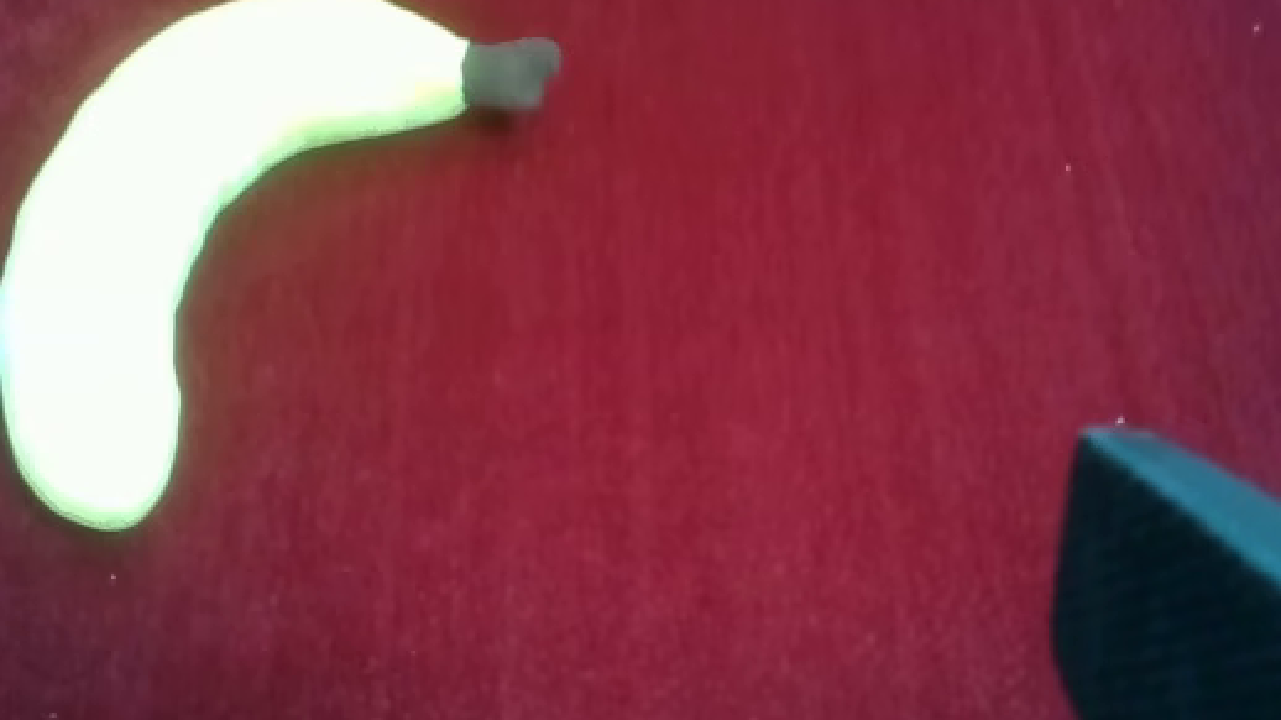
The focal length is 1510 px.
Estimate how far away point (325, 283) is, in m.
0.41
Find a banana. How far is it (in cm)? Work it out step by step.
Location: (268, 77)
Edge pixels: (6, 421), (401, 8)
Size in the image = sqrt((401 - 6)^2 + (421 - 8)^2) = 571 px
Actual size: about 15.4 cm
Depth = focal length * actual size / size in the image = 1510 * 15.4 / 571 = 40.7 cm
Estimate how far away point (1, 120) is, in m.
0.44
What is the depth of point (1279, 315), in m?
0.40
